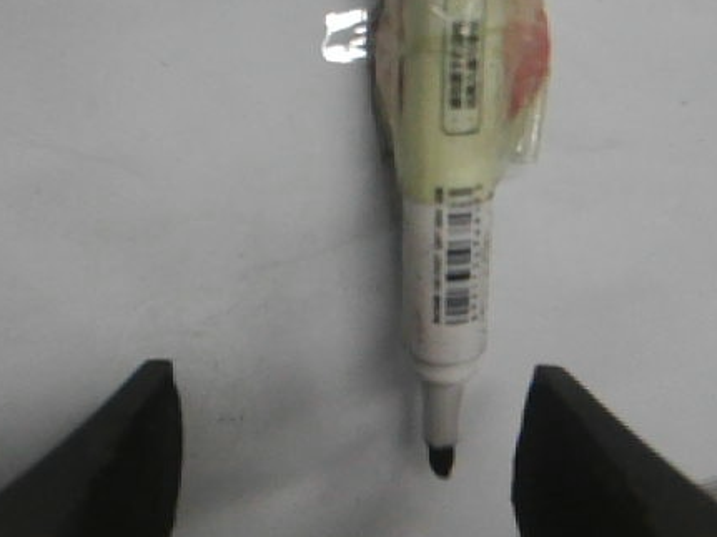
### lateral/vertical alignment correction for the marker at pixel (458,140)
0.7 inches right and 1.4 inches up in the gripper frame.

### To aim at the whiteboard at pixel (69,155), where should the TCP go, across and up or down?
Jog 1.9 inches left and 1.0 inches up.

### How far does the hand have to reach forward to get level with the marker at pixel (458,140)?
Roughly 0.8 inches.

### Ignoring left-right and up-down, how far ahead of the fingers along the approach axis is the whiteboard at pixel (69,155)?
1.6 inches ahead.

